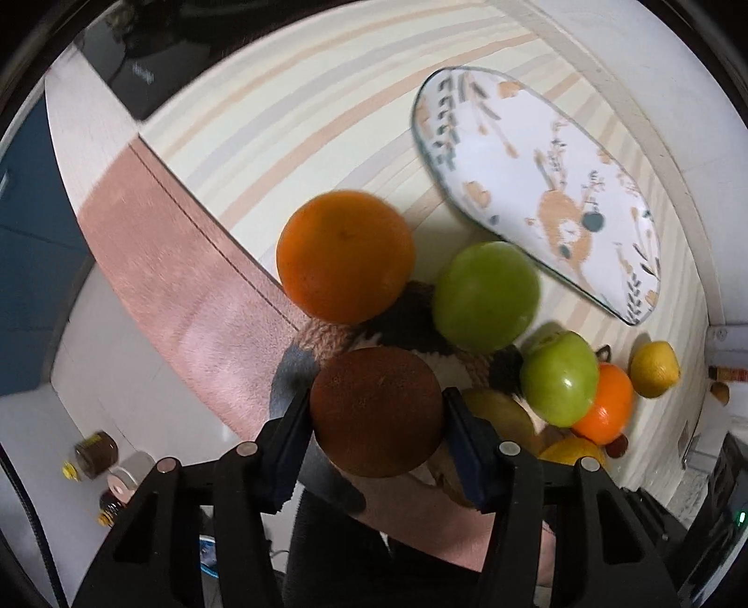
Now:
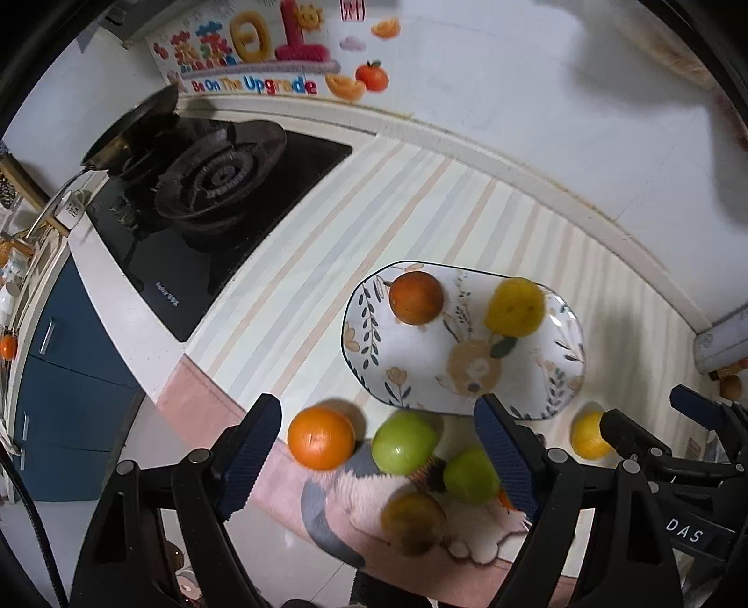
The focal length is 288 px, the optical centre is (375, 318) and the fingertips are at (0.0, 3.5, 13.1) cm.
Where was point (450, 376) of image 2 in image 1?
[541, 224]
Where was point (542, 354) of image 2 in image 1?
[623, 251]
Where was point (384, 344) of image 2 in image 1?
[463, 150]
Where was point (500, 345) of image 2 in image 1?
[591, 217]
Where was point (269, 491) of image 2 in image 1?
[217, 362]
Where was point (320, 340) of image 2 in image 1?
[367, 119]
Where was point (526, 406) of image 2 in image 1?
[613, 299]
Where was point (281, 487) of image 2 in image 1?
[240, 355]
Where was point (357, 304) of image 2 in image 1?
[436, 89]
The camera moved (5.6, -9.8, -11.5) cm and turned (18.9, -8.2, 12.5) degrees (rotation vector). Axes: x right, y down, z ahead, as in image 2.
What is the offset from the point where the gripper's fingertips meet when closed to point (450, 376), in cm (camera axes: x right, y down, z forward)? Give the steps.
In image 1: (541, 224)
Lens distortion: too large to triangulate
Depth ≈ 28.9 cm
Right of the camera ≈ 7.8 cm
Down from the camera ≈ 6.1 cm
From the fingertips = (right, down, depth) - fingertips = (7.8, 6.1, 28.9) - (0.0, 3.5, 13.1) = (7.8, 2.6, 15.8) cm
Is that point where the fingertips would close? no
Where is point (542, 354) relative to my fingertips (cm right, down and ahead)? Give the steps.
In image 1: (623, 251)
Lens distortion: too large to triangulate
Depth ≈ 29.2 cm
Right of the camera ≈ 19.4 cm
Down from the camera ≈ 4.3 cm
From the fingertips = (right, down, depth) - fingertips = (19.4, 4.3, 29.2) - (0.0, 3.5, 13.1) = (19.4, 0.8, 16.1) cm
Is that point where the fingertips would close? no
